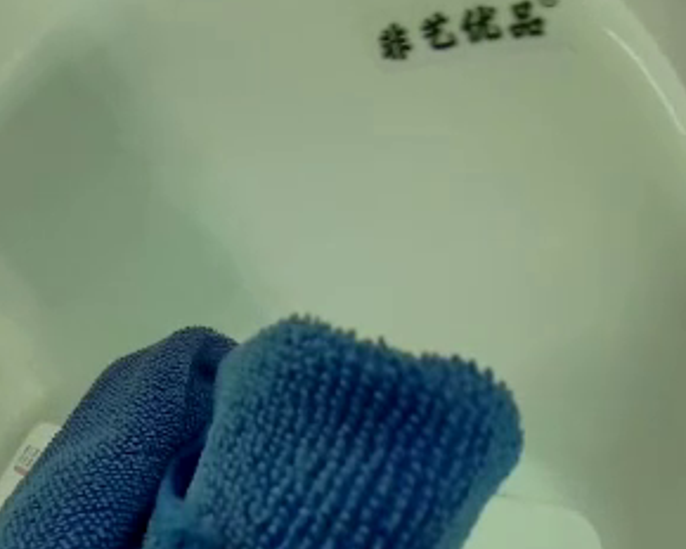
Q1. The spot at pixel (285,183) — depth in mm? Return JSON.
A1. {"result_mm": 127}

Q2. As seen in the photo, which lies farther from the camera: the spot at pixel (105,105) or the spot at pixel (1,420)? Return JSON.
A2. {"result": "spot at pixel (1,420)"}

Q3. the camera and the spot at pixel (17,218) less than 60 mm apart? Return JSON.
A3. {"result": false}

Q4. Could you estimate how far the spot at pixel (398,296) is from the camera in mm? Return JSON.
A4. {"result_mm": 134}

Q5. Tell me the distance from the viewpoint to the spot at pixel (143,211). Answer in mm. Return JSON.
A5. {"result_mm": 134}

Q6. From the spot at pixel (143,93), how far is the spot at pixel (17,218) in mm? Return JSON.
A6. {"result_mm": 95}

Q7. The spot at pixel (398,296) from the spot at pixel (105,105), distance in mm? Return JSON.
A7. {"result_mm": 129}

